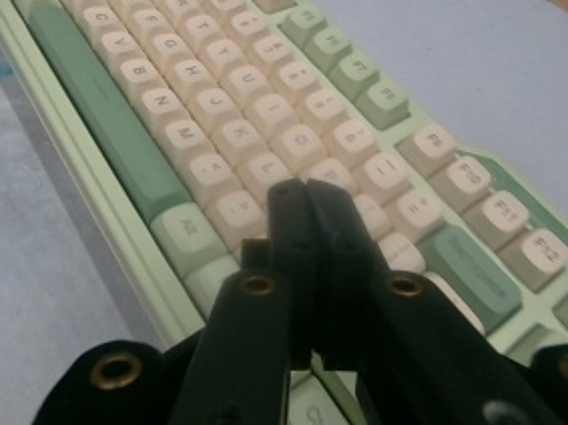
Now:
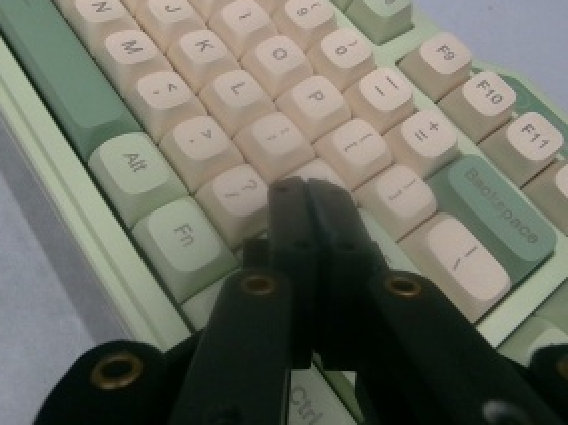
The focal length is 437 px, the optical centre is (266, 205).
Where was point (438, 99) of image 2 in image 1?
[429, 177]
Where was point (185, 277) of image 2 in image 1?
hidden
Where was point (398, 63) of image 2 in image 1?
[396, 146]
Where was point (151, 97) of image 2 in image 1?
[200, 174]
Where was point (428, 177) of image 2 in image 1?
[418, 242]
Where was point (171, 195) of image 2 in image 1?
[216, 253]
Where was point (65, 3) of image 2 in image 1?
[134, 97]
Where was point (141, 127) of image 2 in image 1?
[192, 198]
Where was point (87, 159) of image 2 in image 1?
[150, 223]
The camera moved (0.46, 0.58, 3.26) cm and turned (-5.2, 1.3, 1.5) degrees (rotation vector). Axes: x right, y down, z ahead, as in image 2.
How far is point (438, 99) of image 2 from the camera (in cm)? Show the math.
Match in image 1: (429, 177)
Lens distortion: small
Corrected for the turn = (429, 177) rotated by (5.2, -1.3, -1.5) degrees = (418, 133)
Shift in y = 133 - 99 = 34 px
Pixels from centre = 133 - 205 = -72 px
Depth = (focal length * move down - pixels from centre * move ahead) / shift = (437 * 0.58 - (-72) * 3.26) / 34 = (253.46 - (-234.72)) / 34 = 488.18 / 34 = 14.4 cm
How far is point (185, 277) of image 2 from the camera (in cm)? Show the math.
Match in image 1: hidden, so can't triangulate
Estimated depth: about 10.0 cm
